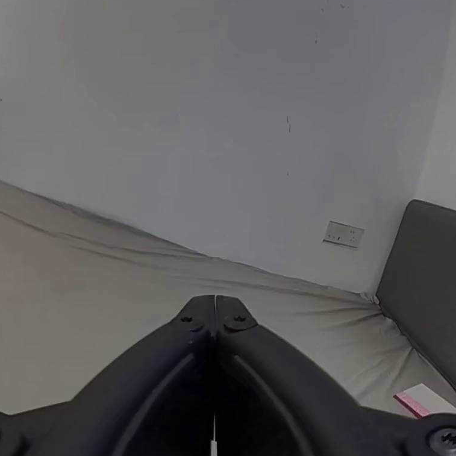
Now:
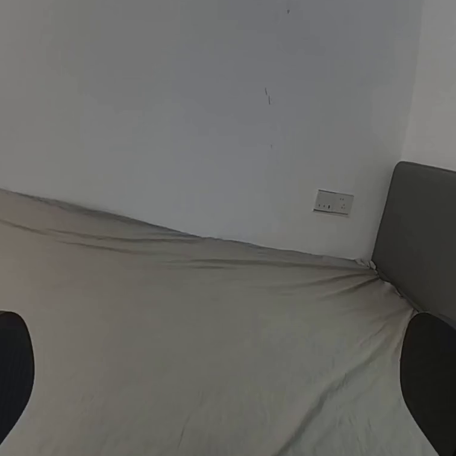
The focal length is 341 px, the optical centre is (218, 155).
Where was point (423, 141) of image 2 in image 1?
[438, 181]
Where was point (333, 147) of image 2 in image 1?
[348, 179]
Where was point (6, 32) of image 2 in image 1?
[37, 35]
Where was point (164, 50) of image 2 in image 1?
[191, 69]
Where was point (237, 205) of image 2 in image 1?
[247, 228]
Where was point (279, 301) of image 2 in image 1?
[280, 327]
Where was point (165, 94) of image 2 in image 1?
[188, 113]
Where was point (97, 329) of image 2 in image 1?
[99, 336]
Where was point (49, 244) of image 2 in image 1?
[59, 247]
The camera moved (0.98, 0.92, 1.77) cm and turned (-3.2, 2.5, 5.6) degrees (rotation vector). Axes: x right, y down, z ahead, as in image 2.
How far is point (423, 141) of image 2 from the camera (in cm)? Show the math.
Match in image 1: (438, 181)
Lens distortion: too large to triangulate
Estimated depth ~ 130.2 cm
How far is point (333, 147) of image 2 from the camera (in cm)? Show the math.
Match in image 1: (348, 179)
Lens distortion: too large to triangulate
Estimated depth ~ 145.2 cm
